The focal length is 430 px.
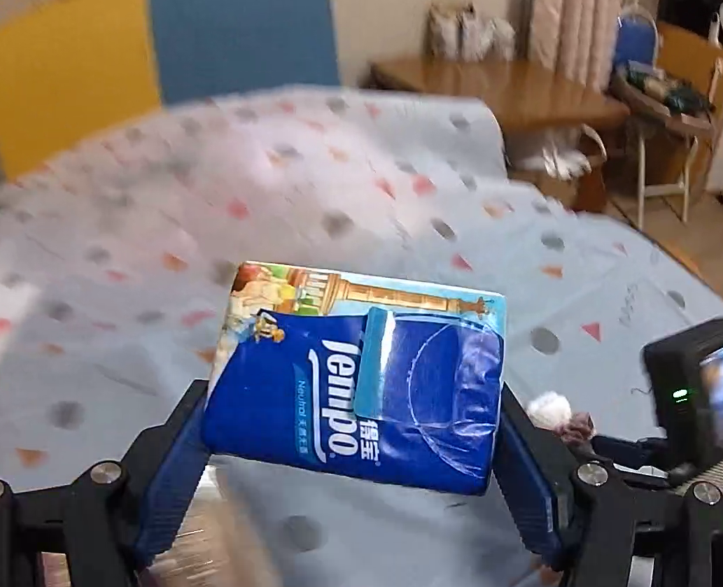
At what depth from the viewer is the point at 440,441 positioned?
9.5 centimetres

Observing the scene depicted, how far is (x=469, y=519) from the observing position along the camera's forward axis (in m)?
0.285

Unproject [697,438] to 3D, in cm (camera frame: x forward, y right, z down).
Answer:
(14.3, 15.3, 6.8)

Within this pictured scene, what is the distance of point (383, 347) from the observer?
106mm

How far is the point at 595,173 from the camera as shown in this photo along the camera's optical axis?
1022 mm

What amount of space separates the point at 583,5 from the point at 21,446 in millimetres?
1618

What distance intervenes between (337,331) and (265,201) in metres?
0.424

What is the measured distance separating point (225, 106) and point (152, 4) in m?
0.295

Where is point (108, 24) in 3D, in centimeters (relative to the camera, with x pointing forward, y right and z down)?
(61.4, -49.5, -52.3)

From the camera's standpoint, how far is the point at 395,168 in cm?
57.8

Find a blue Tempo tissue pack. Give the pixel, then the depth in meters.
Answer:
[358, 376], 0.104 meters

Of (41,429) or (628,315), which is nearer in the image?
(41,429)

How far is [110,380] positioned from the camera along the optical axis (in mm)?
361

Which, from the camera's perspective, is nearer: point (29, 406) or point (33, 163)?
point (29, 406)

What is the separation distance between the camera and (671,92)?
1117 millimetres

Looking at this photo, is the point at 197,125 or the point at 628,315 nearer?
the point at 628,315

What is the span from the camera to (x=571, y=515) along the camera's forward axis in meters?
0.065

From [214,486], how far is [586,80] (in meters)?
1.532

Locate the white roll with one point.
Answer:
[551,406]
